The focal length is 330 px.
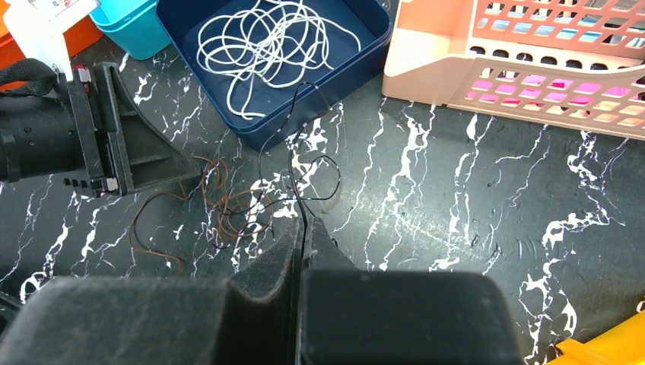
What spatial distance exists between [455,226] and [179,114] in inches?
12.63

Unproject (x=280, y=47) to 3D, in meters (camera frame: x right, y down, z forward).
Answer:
(-0.048, -0.155, 0.369)

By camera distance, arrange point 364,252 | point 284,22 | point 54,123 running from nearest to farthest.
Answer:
1. point 54,123
2. point 364,252
3. point 284,22

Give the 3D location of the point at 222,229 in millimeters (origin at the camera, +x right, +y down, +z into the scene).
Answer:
(-105, 45, 342)

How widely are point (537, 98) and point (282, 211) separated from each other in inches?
10.21

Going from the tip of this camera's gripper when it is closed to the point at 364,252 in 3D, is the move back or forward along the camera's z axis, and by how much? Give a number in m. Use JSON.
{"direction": "forward", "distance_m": 0.173}

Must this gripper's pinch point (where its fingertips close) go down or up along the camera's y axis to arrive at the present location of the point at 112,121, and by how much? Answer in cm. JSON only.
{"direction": "up", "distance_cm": 6.6}

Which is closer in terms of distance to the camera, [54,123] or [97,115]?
[54,123]

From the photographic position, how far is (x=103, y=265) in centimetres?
34.8

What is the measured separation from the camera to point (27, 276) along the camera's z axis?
35.5cm

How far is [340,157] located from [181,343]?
1.044 feet

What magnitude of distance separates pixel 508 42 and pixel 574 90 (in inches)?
4.04

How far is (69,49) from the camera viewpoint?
1.293 ft

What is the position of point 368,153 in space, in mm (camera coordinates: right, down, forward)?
(47, -33, 341)

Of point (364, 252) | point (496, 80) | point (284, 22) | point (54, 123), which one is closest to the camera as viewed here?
point (54, 123)

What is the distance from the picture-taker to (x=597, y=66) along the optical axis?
0.329 meters

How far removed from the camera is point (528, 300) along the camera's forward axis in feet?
0.978

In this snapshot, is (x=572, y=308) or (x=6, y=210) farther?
(x=6, y=210)

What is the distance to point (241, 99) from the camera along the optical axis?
36.4 centimetres

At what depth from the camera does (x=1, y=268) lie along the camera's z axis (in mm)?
360

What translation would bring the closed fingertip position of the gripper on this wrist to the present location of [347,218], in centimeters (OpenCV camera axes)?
(3.2, 1.5, 18.1)

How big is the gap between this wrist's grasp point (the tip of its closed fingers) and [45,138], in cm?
19.9

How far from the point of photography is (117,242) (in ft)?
1.154

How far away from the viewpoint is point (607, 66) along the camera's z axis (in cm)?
32.7

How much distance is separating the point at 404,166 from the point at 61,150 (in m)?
0.285

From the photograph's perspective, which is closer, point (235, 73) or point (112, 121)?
point (112, 121)

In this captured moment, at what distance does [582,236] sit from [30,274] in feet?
1.850
